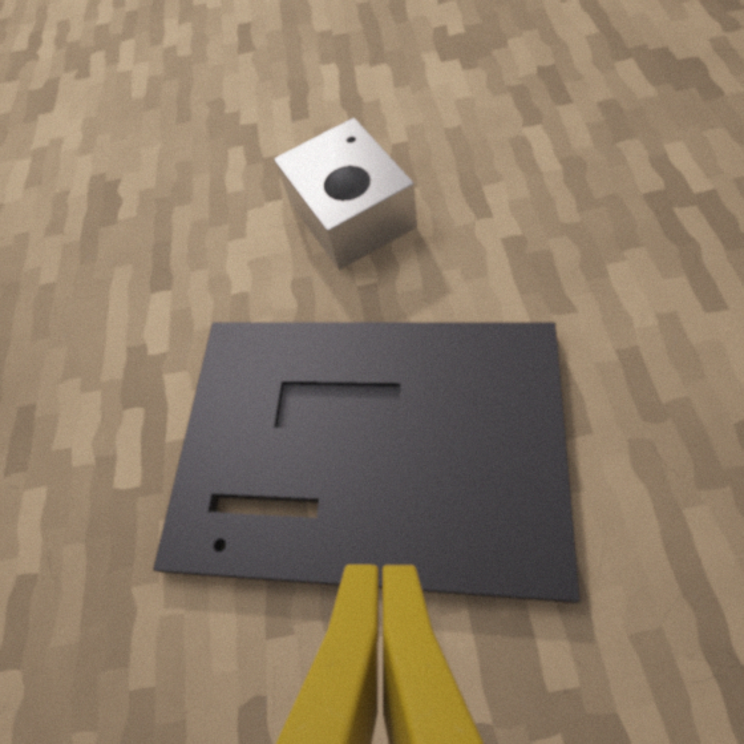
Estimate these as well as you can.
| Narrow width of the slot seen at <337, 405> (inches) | 1 inch |
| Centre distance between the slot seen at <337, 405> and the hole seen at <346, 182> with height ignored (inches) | 5 inches |
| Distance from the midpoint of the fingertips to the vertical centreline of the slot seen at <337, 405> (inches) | 4 inches |
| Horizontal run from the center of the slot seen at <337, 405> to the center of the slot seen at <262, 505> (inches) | 2 inches |
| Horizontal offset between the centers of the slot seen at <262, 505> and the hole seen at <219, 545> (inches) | 1 inch |
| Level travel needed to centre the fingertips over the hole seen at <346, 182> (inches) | 9 inches |
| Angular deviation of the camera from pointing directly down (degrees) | 27 degrees |
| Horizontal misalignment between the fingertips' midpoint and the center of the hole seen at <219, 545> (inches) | 4 inches |
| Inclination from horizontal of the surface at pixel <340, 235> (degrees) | 90 degrees |
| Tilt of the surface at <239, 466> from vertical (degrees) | 90 degrees |
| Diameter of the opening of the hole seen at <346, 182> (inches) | 1 inch |
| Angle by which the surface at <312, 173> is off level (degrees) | 0 degrees |
